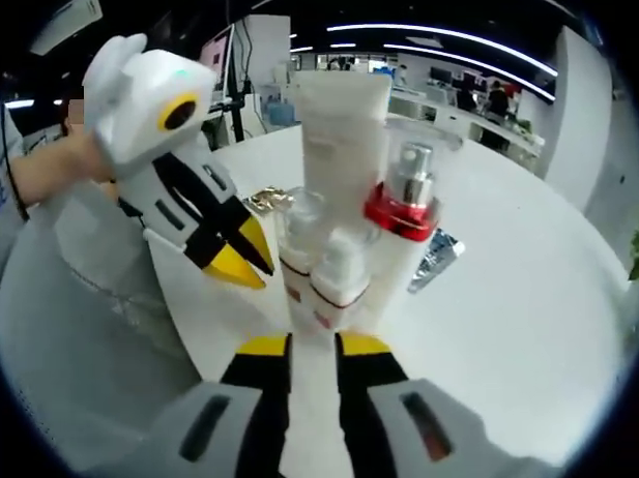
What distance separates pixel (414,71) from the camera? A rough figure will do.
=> 3490 mm
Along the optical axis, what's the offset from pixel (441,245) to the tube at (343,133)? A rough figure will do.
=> -150 mm
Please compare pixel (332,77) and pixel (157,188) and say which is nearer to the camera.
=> pixel (332,77)
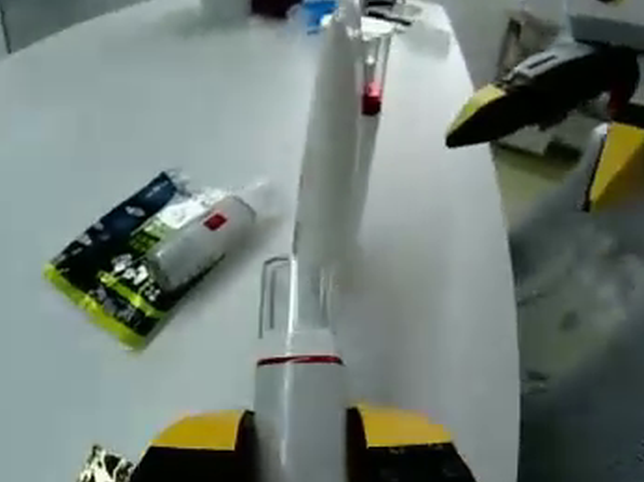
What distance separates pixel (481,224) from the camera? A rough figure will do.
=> 341 mm
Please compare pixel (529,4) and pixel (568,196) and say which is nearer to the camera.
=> pixel (568,196)
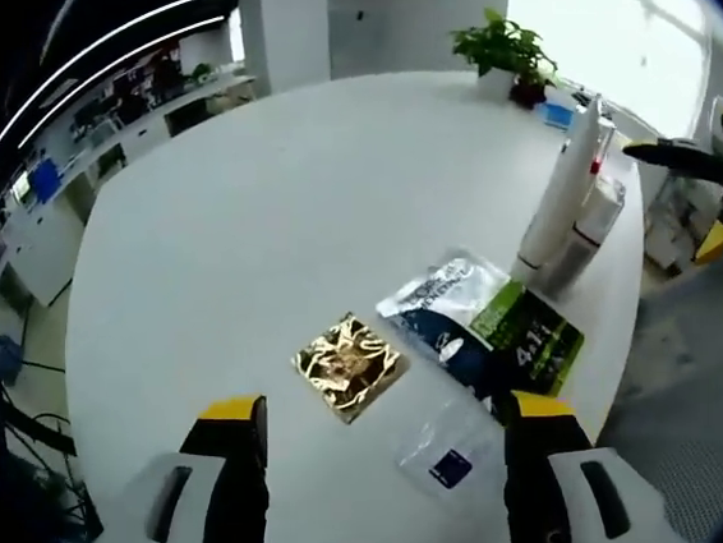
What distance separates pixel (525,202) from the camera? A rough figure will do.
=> 312 mm
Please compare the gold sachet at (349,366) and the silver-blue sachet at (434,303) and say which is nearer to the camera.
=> the gold sachet
